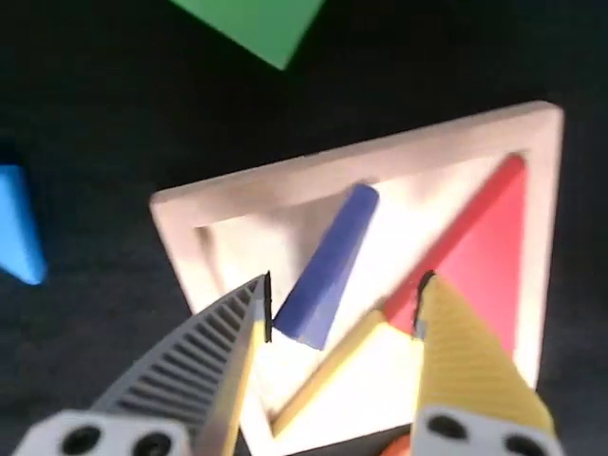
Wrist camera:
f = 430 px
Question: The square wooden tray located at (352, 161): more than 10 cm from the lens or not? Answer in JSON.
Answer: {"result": true}

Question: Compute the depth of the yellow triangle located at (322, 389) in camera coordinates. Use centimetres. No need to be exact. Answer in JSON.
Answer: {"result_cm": 18}

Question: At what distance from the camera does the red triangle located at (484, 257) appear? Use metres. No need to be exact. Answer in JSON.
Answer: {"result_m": 0.16}

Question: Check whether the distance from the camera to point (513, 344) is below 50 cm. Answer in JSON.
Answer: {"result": true}

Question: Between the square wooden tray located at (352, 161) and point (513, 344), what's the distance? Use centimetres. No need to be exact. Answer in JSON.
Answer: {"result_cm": 11}

